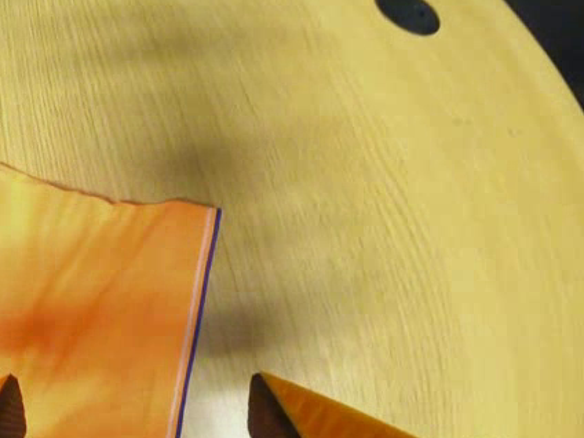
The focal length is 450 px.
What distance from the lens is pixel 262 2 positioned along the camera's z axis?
262 millimetres

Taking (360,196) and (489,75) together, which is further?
(489,75)

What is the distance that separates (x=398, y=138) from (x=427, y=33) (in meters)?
0.113

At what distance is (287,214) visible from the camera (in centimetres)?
22.5

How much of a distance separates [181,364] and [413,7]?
1.040 feet

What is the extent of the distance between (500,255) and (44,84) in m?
0.294

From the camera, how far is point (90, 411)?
0.560 ft

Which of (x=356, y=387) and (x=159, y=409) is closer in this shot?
(x=159, y=409)

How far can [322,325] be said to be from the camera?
21.6 centimetres

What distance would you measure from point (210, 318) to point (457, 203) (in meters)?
0.163

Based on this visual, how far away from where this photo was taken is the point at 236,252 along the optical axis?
21.3 cm

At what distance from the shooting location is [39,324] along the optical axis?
176 millimetres

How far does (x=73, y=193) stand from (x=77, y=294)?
0.187 feet

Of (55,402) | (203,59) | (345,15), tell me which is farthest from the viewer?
(345,15)

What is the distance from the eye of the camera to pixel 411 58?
28.0 centimetres

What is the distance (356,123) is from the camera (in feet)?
0.827

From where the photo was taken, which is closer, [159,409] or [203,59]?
[159,409]

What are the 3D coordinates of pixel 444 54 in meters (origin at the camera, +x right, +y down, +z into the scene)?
(0.121, -0.127, 0.291)

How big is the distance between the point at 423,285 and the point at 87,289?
0.176 meters

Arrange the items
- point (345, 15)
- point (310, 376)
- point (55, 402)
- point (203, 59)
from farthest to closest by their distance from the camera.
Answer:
point (345, 15) → point (203, 59) → point (310, 376) → point (55, 402)

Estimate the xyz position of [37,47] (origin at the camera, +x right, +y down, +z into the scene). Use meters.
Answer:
(-0.143, -0.119, 0.212)

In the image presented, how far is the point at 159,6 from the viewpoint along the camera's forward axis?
24.1 centimetres

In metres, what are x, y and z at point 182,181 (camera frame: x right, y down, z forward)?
(-0.054, -0.021, 0.215)
